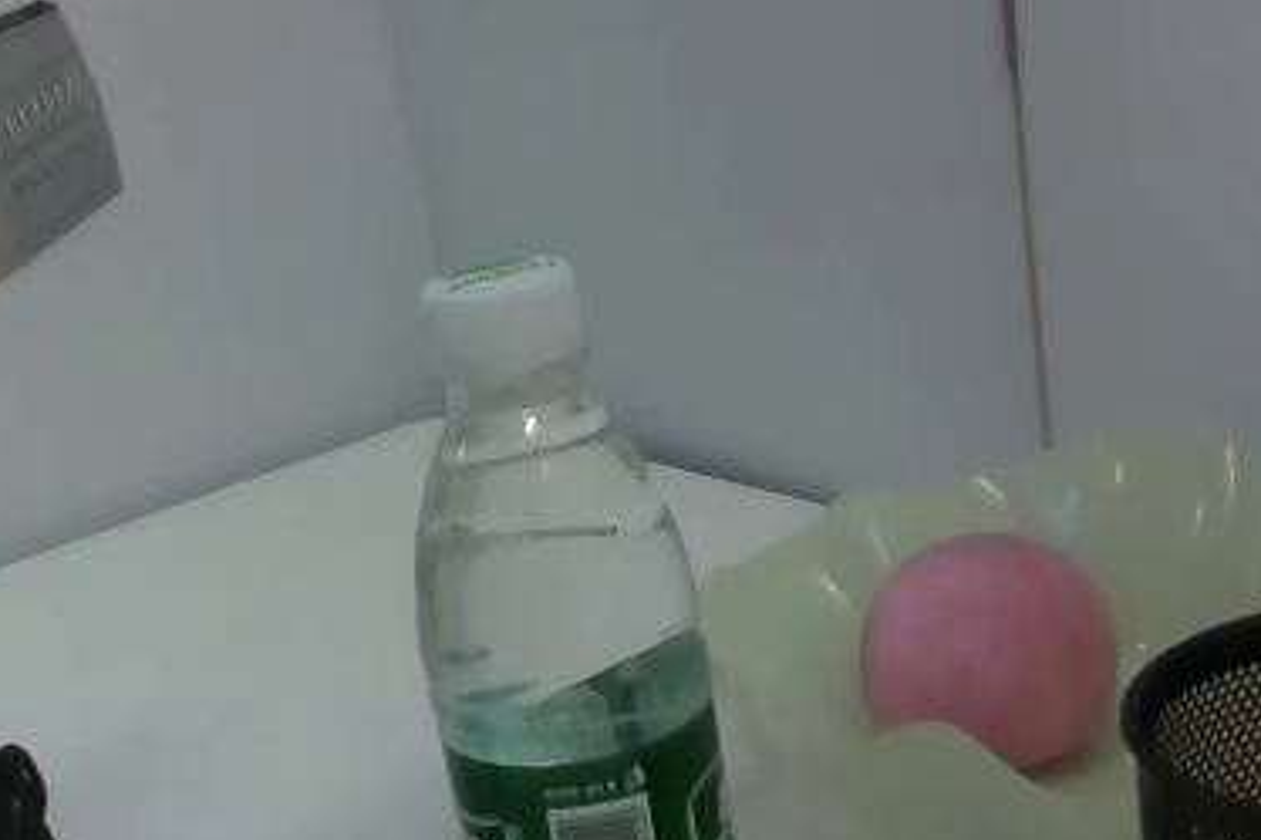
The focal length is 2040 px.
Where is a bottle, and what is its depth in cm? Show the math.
Position in the image: (568, 662)
Endpoints: (433, 698), (706, 651)
Apparent span = sqrt((706 - 433)^2 + (698 - 651)^2) = 277 px
True span ≈ 5.8 cm
Depth = focal length * true span / apparent span = 2040 * 5.8 / 277 = 42.7 cm
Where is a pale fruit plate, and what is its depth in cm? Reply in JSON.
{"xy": [1195, 534], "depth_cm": 57.0}
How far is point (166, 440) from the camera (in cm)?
93.7
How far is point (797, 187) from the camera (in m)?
0.726
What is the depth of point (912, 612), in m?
0.530
